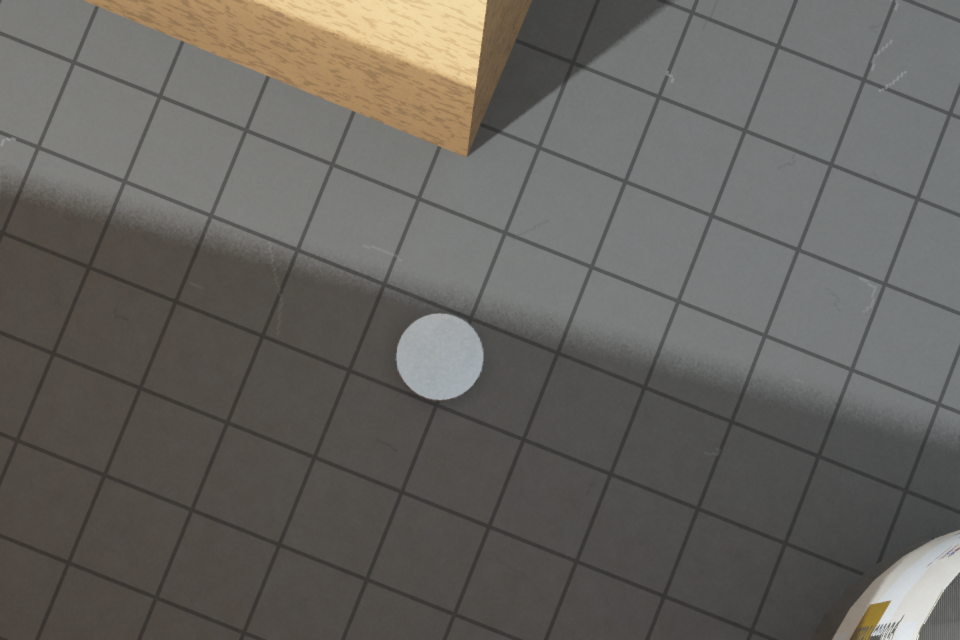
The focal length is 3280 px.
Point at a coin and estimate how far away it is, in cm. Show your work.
Position in the image: (439, 357)
Edges: (440, 313), (440, 401)
Apparent span = 401 − 313 = 88 px
Actual span ≈ 1.9 cm
Depth = focal length × actual span ÷ apparent span = 3280 × 1.9 ÷ 88 = 70.8 cm
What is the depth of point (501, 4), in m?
0.607
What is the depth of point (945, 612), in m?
0.538
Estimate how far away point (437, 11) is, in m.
0.582
